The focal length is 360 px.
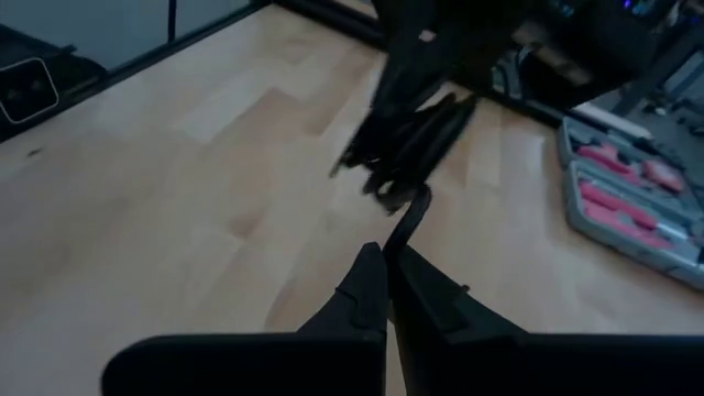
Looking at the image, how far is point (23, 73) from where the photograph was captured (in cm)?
26.9

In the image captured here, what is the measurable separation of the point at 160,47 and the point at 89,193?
229mm

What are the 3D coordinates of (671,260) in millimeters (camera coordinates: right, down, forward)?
(353, 67, 396)

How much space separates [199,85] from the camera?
0.39 metres

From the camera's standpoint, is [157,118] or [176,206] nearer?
[176,206]

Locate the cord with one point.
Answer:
[407, 220]

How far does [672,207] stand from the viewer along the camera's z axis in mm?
477

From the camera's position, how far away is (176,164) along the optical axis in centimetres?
30.9

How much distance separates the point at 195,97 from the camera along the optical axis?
375mm

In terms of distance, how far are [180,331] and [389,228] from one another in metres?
0.19

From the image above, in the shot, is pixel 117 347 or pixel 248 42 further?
pixel 248 42

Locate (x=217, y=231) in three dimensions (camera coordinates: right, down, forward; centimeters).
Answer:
(-10.7, 2.4, 27.7)

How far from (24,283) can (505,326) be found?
0.28 metres

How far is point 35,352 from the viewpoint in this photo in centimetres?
19.4

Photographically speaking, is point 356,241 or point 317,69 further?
point 317,69

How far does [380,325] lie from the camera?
0.203ft

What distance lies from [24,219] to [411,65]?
10.66 inches

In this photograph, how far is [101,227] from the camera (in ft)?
0.83
